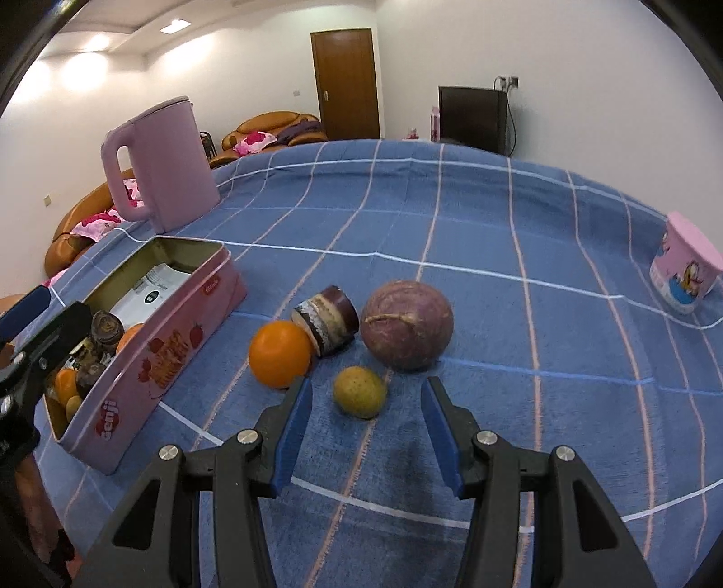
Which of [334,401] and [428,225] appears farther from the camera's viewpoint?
[428,225]

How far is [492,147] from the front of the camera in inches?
49.37

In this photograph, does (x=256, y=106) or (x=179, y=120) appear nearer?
(x=179, y=120)

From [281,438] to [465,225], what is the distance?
272mm

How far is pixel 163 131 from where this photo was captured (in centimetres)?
26.7

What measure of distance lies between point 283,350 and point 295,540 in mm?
99

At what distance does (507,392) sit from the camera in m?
0.138

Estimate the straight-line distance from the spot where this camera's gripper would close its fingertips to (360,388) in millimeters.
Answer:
3

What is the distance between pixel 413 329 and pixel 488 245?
168 millimetres

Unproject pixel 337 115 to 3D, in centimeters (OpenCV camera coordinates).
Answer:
(-41.6, -296.4, 342.3)

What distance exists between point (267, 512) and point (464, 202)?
339mm

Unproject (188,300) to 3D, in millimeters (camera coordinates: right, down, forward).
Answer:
(-121, -7, 163)

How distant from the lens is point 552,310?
6.98 inches

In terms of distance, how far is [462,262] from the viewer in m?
0.227

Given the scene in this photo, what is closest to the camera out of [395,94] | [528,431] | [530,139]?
[528,431]

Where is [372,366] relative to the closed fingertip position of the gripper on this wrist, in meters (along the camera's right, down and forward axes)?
(0.003, -0.004, 0.032)

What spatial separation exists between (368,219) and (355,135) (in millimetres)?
4325

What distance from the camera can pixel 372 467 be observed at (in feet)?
0.389

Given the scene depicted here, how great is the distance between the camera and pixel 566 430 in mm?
113

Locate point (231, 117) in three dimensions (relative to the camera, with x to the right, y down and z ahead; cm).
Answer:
(-197.4, -286.1, 299.9)

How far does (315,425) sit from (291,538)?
6.2 centimetres

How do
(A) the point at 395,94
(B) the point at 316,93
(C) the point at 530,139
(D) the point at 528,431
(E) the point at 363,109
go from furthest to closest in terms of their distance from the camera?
(E) the point at 363,109, (B) the point at 316,93, (A) the point at 395,94, (C) the point at 530,139, (D) the point at 528,431

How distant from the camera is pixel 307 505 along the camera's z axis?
0.345 ft

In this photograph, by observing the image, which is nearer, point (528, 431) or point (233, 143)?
point (528, 431)

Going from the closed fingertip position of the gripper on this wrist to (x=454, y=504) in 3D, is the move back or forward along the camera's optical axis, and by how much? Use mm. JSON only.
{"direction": "back", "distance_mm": 29}

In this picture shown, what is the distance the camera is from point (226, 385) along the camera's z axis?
0.156 m

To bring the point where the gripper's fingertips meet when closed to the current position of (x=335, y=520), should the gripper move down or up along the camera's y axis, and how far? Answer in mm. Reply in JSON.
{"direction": "down", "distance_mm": 59}
